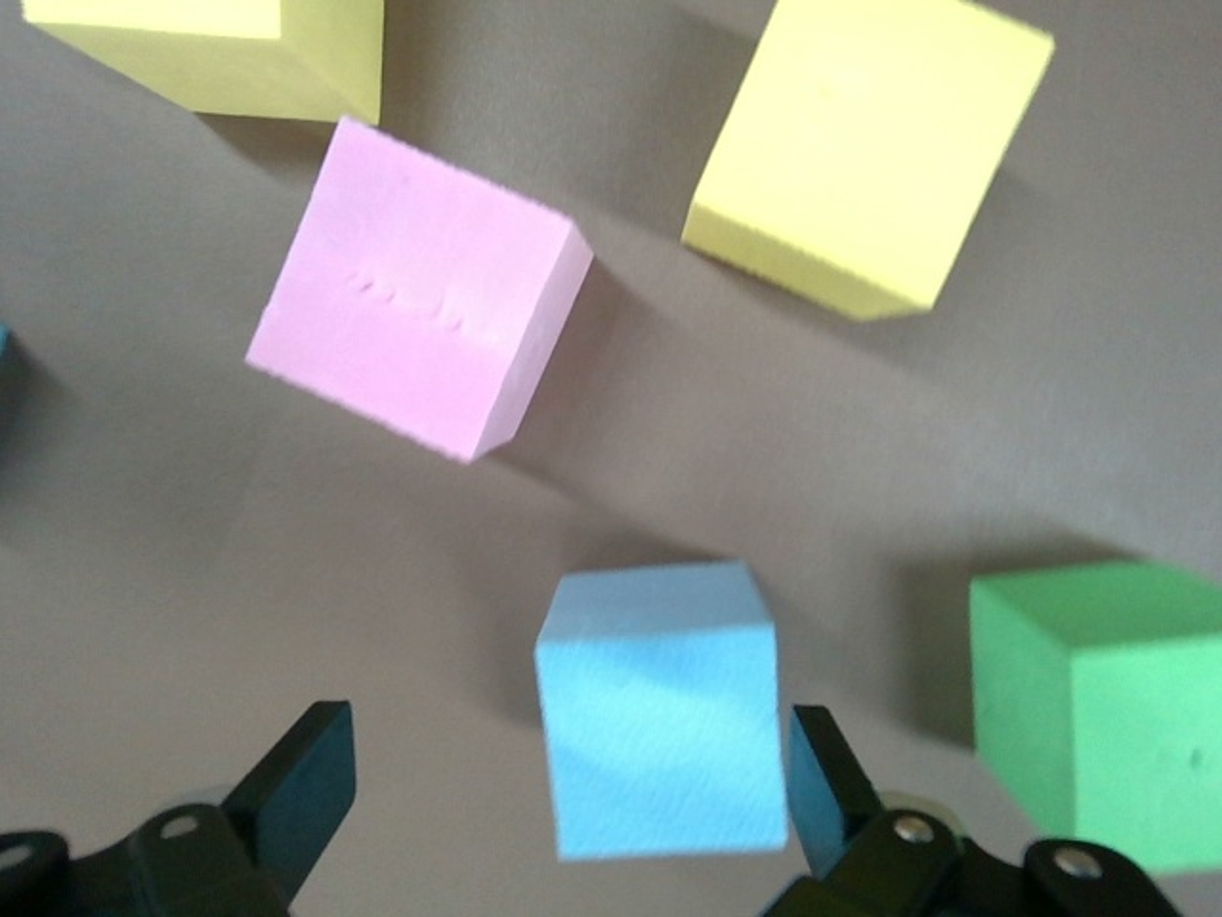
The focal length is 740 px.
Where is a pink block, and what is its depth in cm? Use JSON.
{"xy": [422, 287], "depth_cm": 17.5}
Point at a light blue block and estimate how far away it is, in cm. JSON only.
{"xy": [663, 709], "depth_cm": 18.4}
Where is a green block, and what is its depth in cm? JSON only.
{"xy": [1108, 709], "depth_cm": 18.1}
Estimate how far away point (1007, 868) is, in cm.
10.4
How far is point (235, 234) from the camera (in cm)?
23.4
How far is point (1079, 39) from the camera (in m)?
0.21
